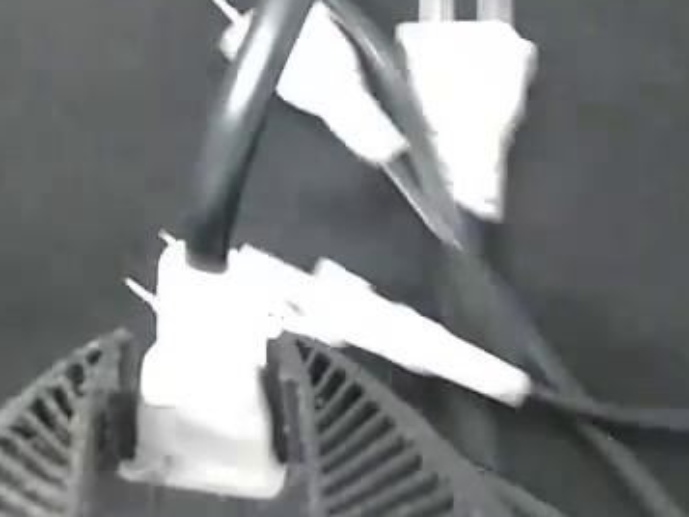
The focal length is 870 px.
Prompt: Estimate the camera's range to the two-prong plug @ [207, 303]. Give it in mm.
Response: 121 millimetres or so.

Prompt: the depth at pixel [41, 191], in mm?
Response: I'd say 201 millimetres.

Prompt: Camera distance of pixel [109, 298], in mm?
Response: Roughly 191 millimetres.

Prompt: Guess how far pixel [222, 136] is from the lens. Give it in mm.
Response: It's roughly 111 millimetres from the lens.

